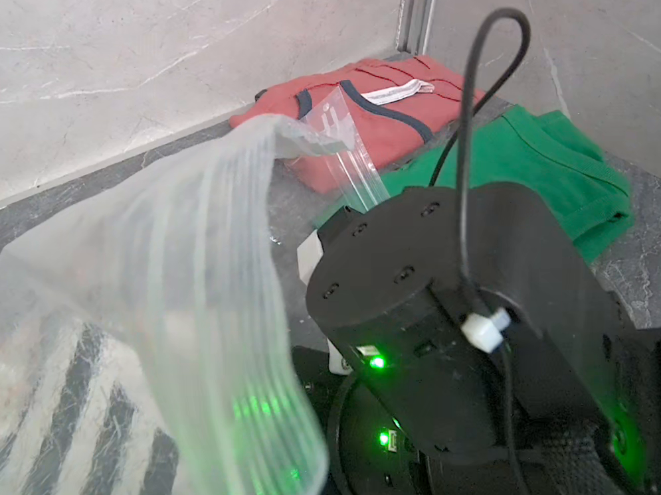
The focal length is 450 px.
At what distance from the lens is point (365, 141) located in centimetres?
50.6

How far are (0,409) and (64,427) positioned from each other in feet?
0.16

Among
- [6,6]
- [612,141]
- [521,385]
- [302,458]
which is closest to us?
[302,458]

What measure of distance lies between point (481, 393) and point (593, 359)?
28 mm

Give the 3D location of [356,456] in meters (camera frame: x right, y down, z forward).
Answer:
(0.009, 0.080, 0.191)

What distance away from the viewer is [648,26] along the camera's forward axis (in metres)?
0.54

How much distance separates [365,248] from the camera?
0.453ft

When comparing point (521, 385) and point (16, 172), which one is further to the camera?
point (16, 172)

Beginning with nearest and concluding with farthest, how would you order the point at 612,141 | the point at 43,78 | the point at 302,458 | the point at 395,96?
1. the point at 302,458
2. the point at 43,78
3. the point at 395,96
4. the point at 612,141

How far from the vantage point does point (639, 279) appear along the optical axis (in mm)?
414

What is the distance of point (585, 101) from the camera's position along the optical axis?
619 millimetres

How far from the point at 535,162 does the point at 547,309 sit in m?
0.43

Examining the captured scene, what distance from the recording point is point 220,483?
86 millimetres

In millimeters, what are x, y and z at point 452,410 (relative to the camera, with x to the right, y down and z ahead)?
(32, 41, 129)

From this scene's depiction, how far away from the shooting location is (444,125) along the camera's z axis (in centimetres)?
54.8

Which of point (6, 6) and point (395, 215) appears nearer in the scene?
point (395, 215)

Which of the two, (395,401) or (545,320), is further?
(395,401)

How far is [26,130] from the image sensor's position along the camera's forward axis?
439 mm

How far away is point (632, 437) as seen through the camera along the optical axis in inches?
4.95

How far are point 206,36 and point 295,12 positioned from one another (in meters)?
0.14

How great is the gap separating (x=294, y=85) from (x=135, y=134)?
0.709 feet

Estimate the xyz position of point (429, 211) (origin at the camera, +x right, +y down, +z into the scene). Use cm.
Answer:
(2.7, -1.0, 13.1)

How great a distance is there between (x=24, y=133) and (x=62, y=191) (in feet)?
0.23
